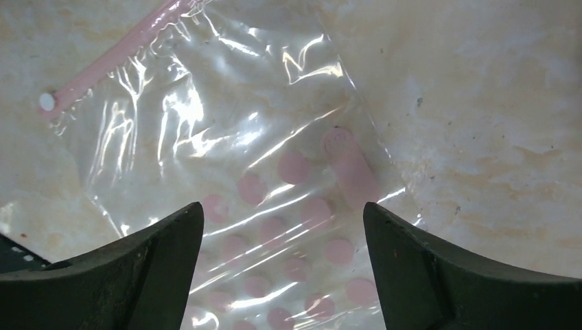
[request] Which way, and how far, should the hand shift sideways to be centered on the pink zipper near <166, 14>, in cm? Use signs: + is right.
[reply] -9.5
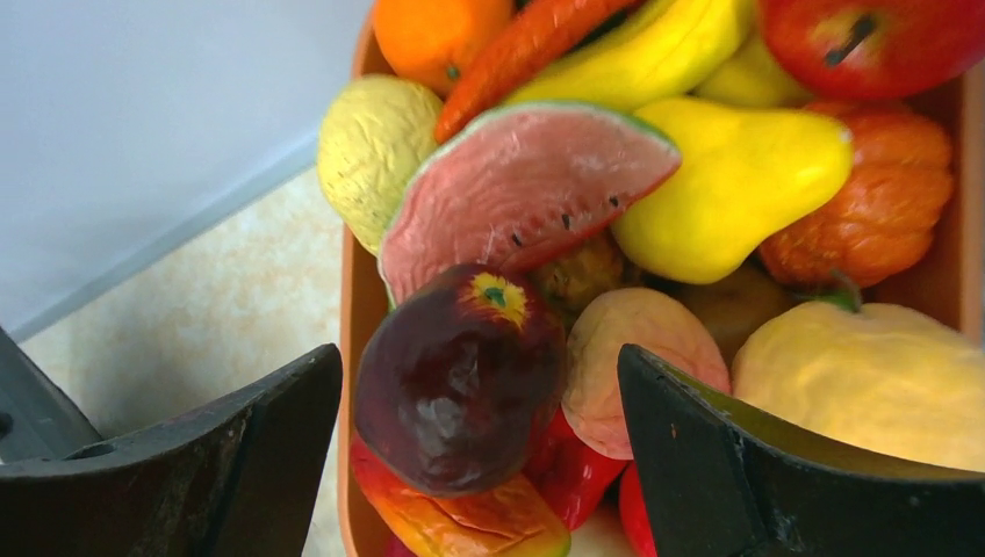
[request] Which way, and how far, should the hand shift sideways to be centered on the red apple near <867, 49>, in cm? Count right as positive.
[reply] 12.3
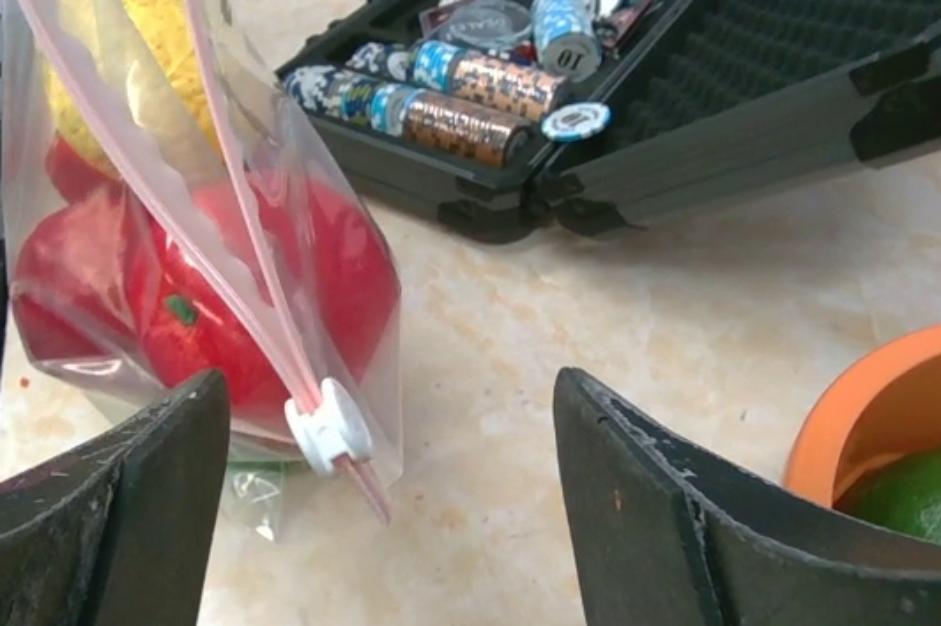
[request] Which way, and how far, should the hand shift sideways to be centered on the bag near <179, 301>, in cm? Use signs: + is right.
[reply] -6.0
